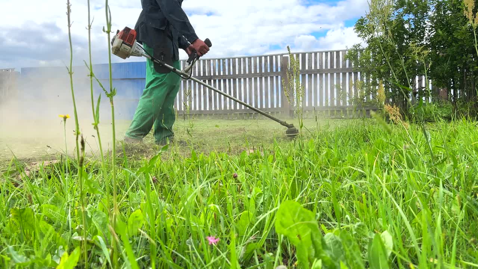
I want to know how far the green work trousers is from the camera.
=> About 402 centimetres.
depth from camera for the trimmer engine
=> About 383 centimetres.
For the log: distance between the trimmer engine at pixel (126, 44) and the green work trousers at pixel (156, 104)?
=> About 58 centimetres.
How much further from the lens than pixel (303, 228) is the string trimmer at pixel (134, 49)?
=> About 227 centimetres.
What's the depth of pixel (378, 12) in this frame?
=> About 232 centimetres.
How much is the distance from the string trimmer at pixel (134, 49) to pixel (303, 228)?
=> About 275 centimetres.
